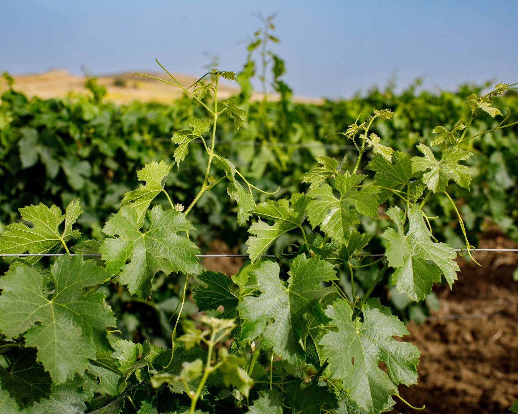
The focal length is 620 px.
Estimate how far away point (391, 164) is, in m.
0.890
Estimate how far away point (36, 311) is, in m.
0.770
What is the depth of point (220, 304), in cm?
89.9
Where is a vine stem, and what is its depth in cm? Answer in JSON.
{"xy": [177, 322], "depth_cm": 87.1}
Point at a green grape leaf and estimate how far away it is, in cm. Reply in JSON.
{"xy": [286, 306], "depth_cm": 80.8}
